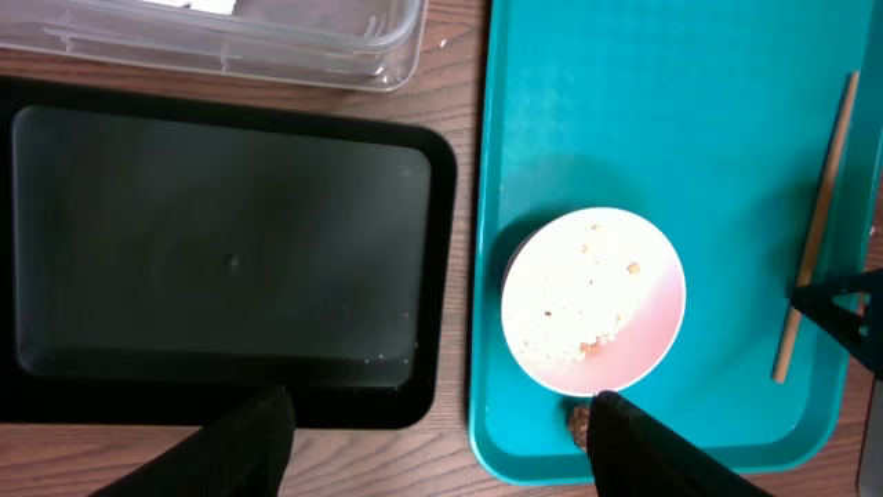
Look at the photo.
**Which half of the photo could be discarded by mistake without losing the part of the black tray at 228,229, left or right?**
right

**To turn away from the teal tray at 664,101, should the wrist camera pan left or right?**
left

